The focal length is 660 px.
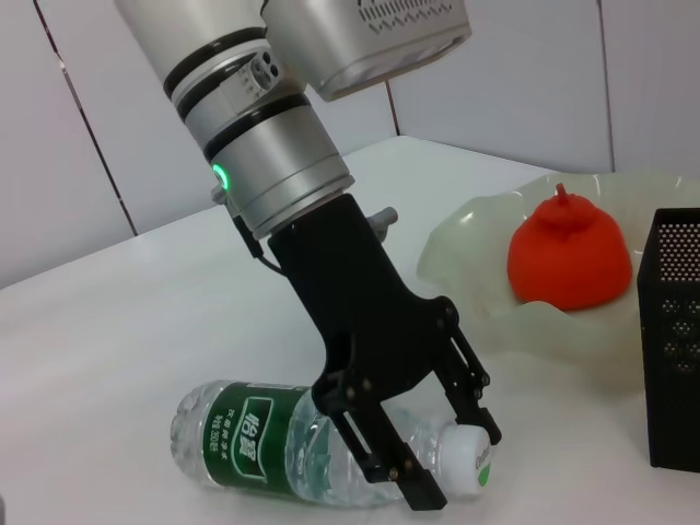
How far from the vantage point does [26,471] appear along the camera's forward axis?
0.474 meters

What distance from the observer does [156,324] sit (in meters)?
0.634

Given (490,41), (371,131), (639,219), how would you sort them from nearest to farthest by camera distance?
1. (639,219)
2. (490,41)
3. (371,131)

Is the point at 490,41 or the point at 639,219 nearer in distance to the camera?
the point at 639,219

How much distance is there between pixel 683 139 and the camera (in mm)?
571

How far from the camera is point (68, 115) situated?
0.839m

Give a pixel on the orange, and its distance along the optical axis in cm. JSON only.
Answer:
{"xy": [569, 255], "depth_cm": 45.7}

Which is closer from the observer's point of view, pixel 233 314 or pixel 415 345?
pixel 415 345

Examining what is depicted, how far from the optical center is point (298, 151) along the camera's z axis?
291mm

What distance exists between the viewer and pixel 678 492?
0.323 meters

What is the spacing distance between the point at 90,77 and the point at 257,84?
0.641m

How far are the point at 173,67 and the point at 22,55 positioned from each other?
0.623m

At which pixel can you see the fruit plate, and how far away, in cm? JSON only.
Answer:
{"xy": [465, 252], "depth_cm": 52.3}

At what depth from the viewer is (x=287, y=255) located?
29.5cm

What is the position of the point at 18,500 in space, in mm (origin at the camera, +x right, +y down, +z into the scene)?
(-228, 159, 448)

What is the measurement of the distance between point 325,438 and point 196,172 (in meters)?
0.658

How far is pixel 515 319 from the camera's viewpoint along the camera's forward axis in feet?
1.320

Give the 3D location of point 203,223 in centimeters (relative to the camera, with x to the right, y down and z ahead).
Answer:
(-20.0, -5.3, 86.5)

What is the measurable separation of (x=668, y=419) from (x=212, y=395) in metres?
0.243
